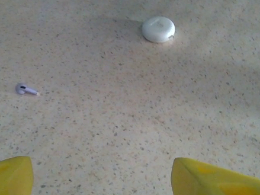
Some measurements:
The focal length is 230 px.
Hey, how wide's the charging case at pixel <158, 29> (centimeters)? 4.9 centimeters.
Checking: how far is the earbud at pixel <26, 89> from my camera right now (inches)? 12.4 inches.
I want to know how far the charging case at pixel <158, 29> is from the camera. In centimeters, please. 34.7 centimeters.
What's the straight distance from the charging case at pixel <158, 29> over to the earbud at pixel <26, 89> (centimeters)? 21.2 centimeters.
